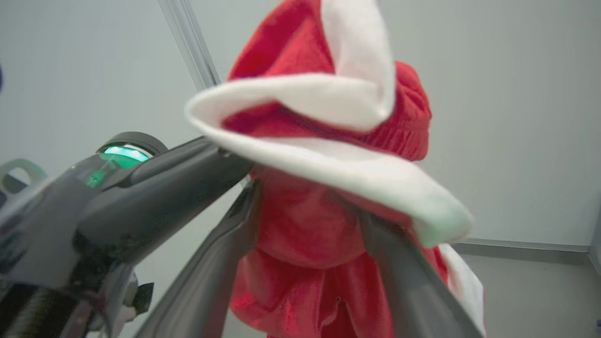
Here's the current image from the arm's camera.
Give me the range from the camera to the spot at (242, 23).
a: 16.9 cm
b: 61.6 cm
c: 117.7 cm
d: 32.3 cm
b
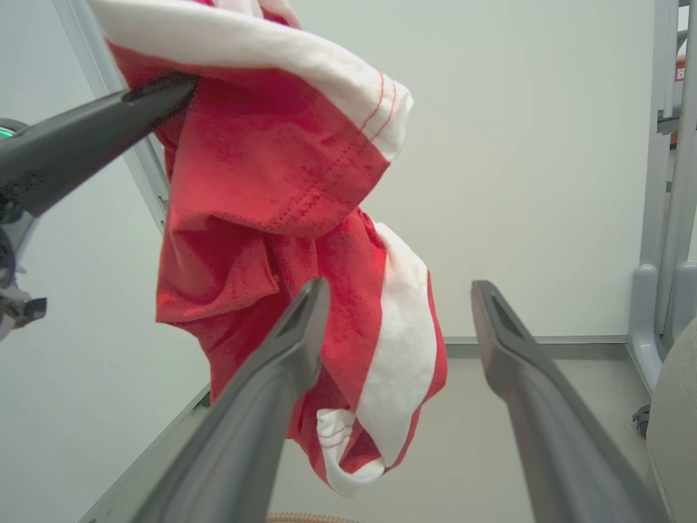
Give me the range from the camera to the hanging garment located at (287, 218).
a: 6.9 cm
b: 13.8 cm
b
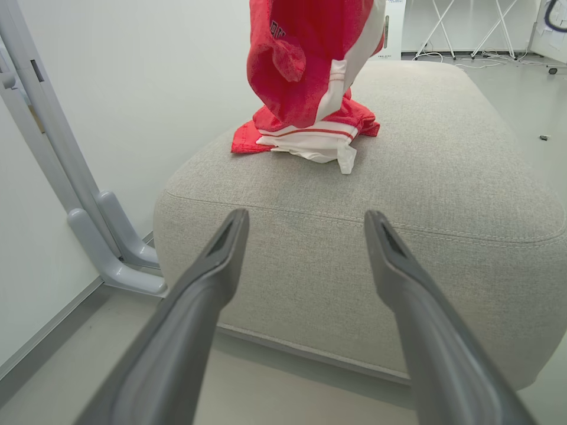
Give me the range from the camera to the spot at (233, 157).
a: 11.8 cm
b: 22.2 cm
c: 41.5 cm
c
